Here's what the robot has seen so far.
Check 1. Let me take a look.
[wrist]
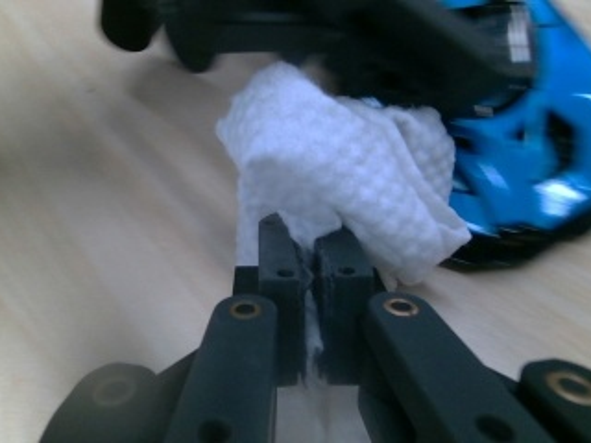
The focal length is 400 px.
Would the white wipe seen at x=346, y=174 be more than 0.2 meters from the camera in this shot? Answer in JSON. {"value": false}
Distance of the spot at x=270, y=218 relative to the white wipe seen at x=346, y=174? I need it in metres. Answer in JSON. {"value_m": 0.018}
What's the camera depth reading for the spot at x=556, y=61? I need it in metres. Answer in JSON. {"value_m": 0.110}
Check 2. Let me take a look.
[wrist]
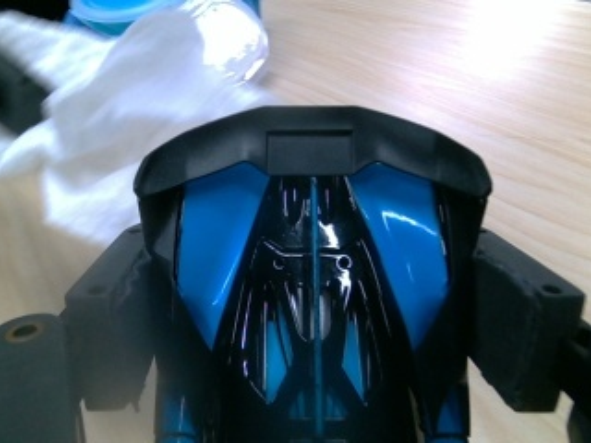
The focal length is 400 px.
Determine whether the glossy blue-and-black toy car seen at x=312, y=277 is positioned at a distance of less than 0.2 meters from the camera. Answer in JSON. {"value": true}
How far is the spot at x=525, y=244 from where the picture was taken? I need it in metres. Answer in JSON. {"value_m": 0.193}
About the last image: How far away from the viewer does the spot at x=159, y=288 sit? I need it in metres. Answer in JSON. {"value_m": 0.074}
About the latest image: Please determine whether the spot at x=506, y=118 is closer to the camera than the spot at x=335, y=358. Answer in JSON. {"value": false}
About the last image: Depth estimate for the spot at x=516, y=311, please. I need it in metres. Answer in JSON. {"value_m": 0.069}
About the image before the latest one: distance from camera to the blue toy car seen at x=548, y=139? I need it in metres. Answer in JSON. {"value_m": 0.103}
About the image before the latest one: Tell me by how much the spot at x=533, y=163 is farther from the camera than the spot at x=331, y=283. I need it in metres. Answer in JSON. {"value_m": 0.034}
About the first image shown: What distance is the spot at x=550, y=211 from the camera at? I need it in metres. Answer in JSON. {"value_m": 0.099}
